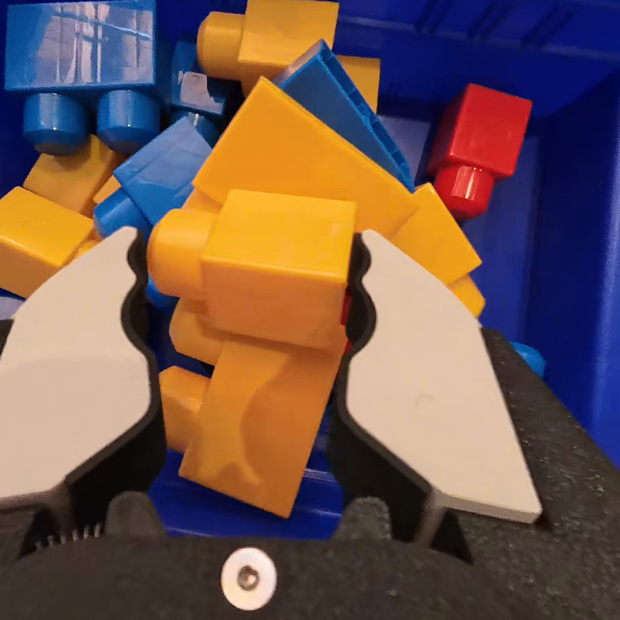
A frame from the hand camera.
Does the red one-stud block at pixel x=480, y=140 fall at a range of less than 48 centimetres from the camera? Yes.
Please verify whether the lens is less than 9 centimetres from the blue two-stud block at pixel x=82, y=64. No.
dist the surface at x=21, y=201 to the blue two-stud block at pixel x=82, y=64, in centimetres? Approximately 6.3 centimetres.
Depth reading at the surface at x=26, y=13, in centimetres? Approximately 16.2 centimetres.
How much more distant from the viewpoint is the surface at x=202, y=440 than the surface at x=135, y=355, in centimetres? Approximately 6.7 centimetres.
